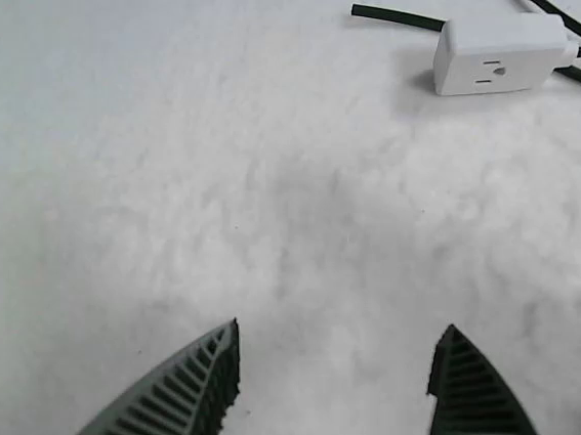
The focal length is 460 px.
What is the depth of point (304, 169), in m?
0.182
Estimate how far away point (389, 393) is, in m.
0.153
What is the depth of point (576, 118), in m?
0.178
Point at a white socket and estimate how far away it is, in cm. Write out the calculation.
Location: (500, 54)
Endpoints: (434, 60), (577, 46)
Apparent span = √((577 - 434)² + (60 - 46)²) = 144 px
Actual span ≈ 5.4 cm
Depth = focal length × actual span / apparent span = 460 × 5.4 / 144 = 17.2 cm
